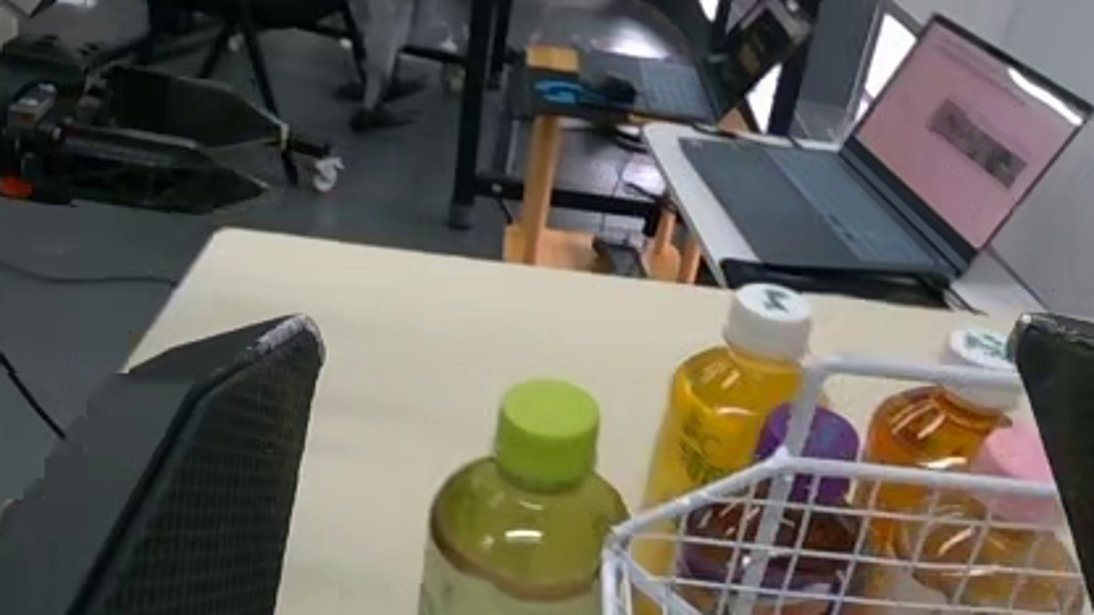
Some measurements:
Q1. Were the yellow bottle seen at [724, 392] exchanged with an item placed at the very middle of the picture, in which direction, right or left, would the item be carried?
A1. right

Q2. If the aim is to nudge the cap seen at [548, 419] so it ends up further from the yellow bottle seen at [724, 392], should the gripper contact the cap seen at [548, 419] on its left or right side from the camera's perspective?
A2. right

